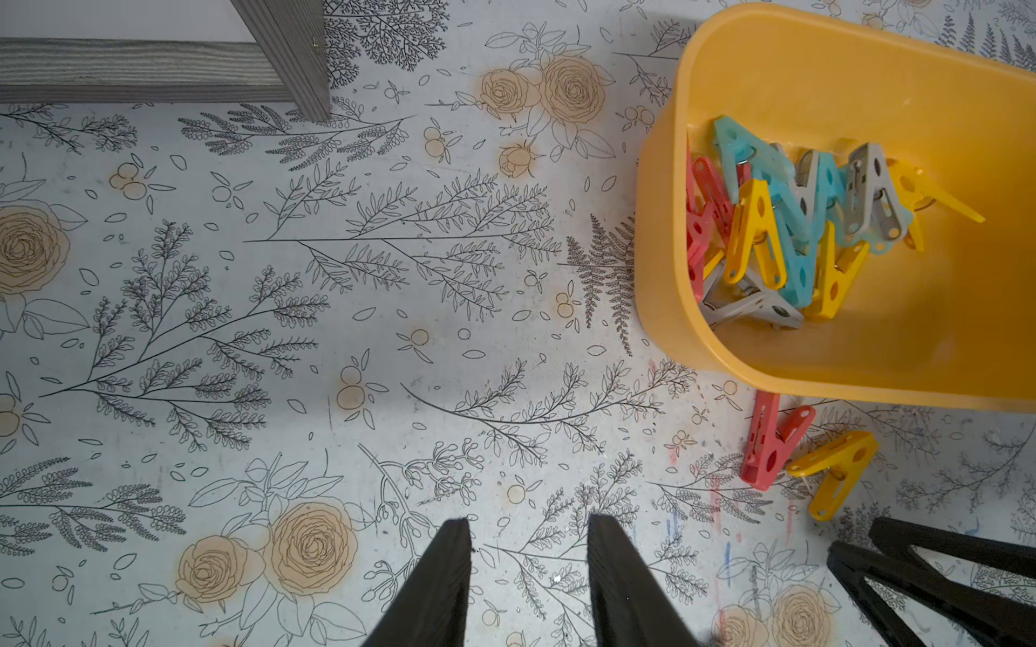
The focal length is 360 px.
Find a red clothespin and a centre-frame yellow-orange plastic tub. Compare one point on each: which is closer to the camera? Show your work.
Red clothespin: pixel (710, 183), depth ≈ 20.9 cm
Centre-frame yellow-orange plastic tub: pixel (929, 338), depth ≈ 23.1 cm
Compare the depths: 20.9 < 23.1
Closer: red clothespin
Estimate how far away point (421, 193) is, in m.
0.194
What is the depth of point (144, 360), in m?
0.165
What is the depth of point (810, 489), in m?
0.208
